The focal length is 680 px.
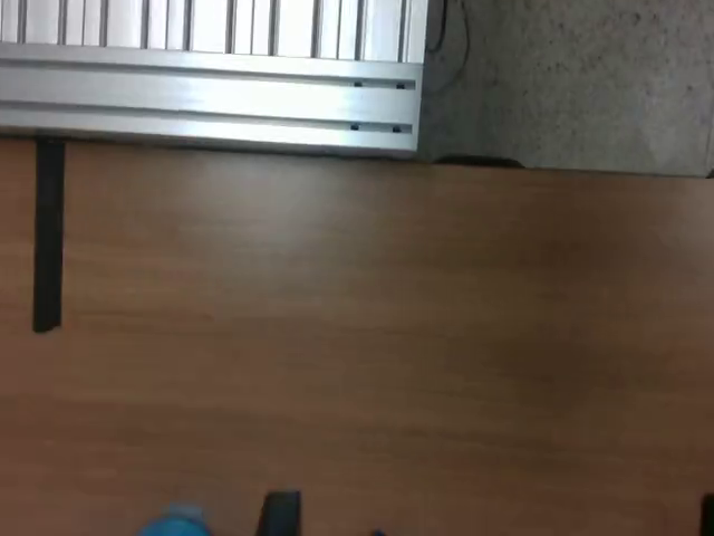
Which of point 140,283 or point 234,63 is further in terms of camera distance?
point 140,283

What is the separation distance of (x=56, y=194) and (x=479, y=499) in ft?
1.368

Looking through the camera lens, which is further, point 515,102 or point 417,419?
point 515,102

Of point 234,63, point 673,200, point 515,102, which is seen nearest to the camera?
point 234,63

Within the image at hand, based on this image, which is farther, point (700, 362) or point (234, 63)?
point (700, 362)

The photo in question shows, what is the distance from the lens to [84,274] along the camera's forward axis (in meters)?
0.553

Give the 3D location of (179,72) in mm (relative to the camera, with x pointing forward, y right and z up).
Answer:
(481, -124, 139)

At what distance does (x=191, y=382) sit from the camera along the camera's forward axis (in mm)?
554

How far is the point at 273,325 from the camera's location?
54.7 cm

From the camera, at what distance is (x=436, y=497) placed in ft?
1.799

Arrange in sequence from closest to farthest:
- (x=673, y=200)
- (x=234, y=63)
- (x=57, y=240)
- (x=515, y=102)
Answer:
(x=234, y=63) < (x=673, y=200) < (x=57, y=240) < (x=515, y=102)

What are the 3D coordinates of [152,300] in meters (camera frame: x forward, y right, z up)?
(0.551, -0.164, -0.025)

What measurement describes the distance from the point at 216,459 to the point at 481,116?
33.76 inches

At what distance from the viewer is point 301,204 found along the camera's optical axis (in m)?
0.539

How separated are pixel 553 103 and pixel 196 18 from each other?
874mm

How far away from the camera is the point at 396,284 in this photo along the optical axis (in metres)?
0.538

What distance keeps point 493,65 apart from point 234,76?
0.838 metres

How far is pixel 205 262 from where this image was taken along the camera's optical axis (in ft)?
1.793

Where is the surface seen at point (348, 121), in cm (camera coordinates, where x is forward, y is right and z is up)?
(47.2, -0.5, 10.3)

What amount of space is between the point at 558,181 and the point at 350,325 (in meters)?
0.196

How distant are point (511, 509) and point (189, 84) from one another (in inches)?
15.93

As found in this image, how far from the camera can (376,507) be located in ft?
1.810

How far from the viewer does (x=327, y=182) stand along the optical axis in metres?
0.536
